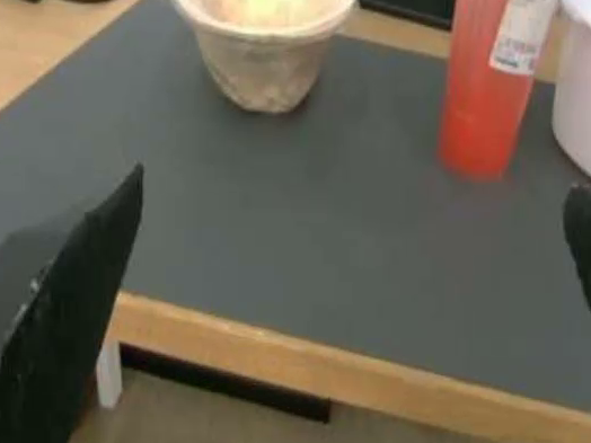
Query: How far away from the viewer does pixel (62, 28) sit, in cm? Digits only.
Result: 52.3
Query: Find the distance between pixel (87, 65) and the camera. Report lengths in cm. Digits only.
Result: 46.5
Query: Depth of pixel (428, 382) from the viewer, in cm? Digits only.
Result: 26.6
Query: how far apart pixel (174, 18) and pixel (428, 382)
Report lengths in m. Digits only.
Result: 0.426
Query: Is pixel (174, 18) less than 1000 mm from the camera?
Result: Yes.
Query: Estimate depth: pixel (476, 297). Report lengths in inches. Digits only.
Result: 12.3
